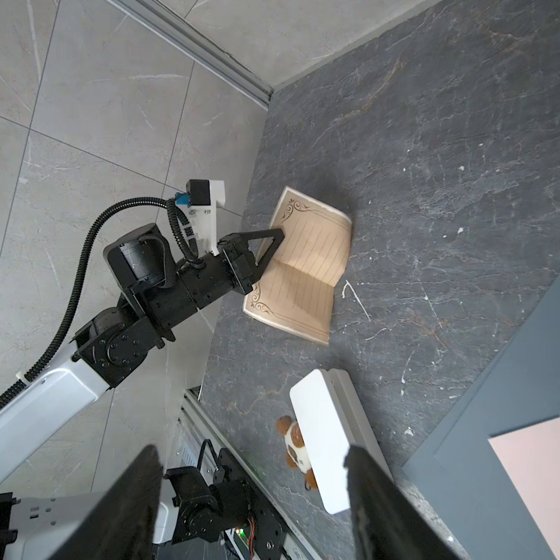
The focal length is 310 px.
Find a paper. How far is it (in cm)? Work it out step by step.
Position in the image: (290, 298)
Edges: (283, 330), (326, 204)
Size in pixels = sqrt((326 - 283)^2 + (330 - 204)^2) = 133 px
Actual size ≈ 17.8 cm
Distance = focal length * actual size / size in pixels = 310 * 17.8 / 133 = 41.5 cm
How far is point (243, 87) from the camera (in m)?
0.745
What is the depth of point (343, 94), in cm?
53.9
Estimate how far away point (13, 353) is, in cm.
58.7
